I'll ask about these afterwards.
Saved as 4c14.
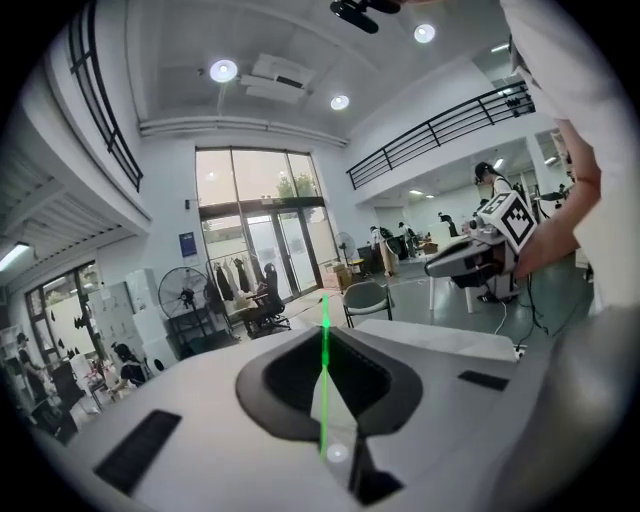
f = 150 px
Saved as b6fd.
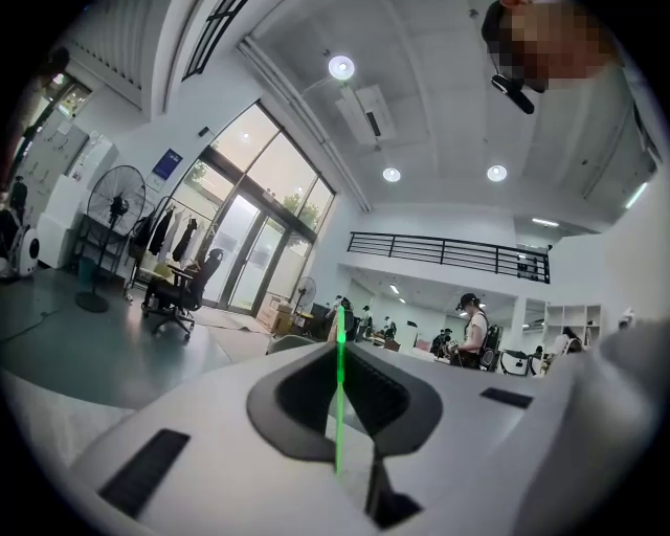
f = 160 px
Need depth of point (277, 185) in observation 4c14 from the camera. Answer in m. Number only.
3.94
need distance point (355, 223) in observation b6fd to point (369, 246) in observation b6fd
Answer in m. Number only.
1.21
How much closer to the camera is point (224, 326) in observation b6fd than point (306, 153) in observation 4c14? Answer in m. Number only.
2.52
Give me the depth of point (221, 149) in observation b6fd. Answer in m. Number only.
2.19
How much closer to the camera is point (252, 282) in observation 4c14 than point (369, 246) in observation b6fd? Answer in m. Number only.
2.58
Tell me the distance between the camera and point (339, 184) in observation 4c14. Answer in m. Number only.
4.93
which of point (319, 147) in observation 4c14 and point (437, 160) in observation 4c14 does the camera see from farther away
point (319, 147) in observation 4c14
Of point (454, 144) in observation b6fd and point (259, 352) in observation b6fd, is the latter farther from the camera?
No
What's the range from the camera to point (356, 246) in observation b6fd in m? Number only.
5.57
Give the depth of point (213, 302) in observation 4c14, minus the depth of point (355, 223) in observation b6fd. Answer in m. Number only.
-3.52
